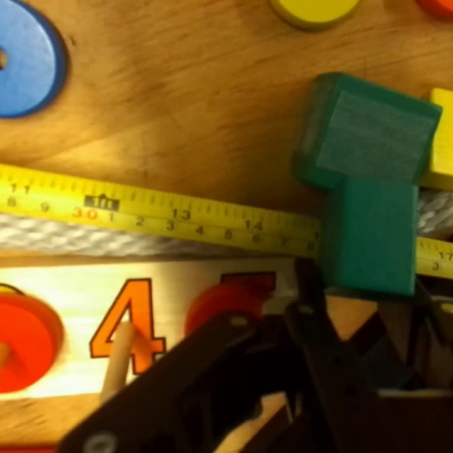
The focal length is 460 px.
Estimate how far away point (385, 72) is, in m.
0.175
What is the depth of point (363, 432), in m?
0.073
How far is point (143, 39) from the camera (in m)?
0.159
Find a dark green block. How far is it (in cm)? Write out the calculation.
Location: (367, 258)
Endpoints: (365, 290), (374, 180)
Size in the image = sqrt((374 - 365)**2 + (290 - 180)**2) = 110 px
Actual size ~ 3.3 cm
Distance from the camera = focal length * actual size / size in the image = 460 * 3.3 / 110 = 13.8 cm
